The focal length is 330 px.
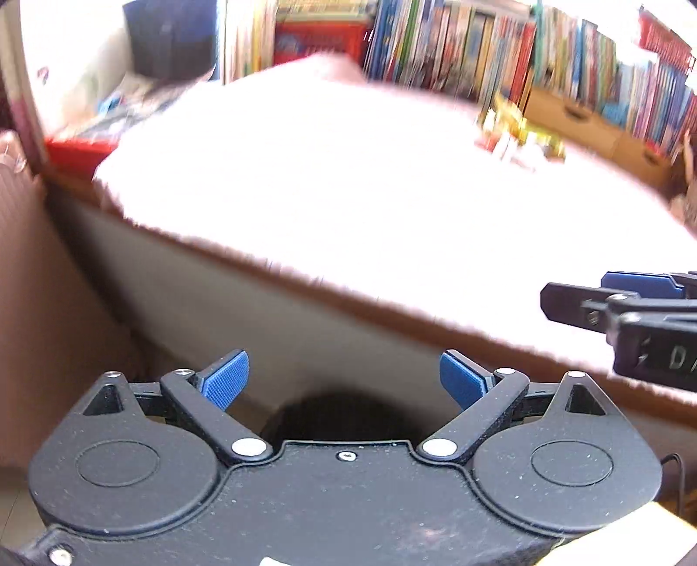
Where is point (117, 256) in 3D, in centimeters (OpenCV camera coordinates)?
(-45.9, -3.7, 53.4)

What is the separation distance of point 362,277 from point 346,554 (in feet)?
0.69

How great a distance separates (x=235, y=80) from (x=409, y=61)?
380 millimetres

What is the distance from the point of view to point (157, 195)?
0.29 metres

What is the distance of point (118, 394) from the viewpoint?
0.232 ft

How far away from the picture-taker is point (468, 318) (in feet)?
0.73

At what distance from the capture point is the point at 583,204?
0.35m

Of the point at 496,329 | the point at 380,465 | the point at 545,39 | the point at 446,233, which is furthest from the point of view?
the point at 545,39

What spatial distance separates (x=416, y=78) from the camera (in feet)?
2.04

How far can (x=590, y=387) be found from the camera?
0.238 feet

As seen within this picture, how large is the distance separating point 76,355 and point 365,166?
0.68 metres

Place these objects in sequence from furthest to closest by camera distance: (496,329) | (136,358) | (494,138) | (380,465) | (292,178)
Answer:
(136,358) > (494,138) > (292,178) > (496,329) > (380,465)

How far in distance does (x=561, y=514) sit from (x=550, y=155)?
1.866ft

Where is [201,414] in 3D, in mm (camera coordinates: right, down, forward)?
(-35, 34, 68)

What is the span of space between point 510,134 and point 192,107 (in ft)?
1.45

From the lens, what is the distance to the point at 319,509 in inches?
1.69

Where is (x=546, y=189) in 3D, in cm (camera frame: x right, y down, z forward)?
(26.4, -11.3, 36.2)

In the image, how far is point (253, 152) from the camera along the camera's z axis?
13.71 inches

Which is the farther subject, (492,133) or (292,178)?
(492,133)

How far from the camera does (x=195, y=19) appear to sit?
376 mm

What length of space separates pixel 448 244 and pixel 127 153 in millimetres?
334

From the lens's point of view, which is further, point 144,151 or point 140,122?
point 140,122

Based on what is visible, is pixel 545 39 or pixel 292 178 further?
pixel 545 39
